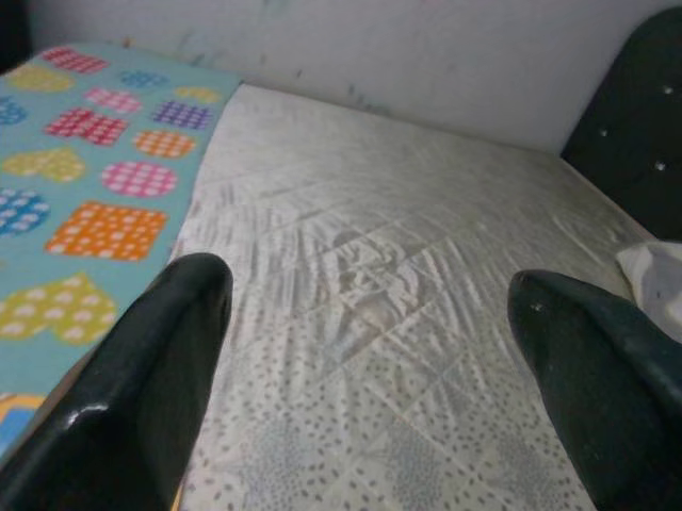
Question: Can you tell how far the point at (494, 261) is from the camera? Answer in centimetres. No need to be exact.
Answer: approx. 90 cm

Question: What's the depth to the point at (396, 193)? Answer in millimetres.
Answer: approx. 1030 mm

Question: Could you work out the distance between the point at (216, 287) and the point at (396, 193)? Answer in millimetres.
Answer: approx. 965 mm

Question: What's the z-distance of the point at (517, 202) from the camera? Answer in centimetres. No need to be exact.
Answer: approx. 119 cm

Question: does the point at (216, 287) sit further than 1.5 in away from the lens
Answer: yes

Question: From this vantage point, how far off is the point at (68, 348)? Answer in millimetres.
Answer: approx. 484 mm

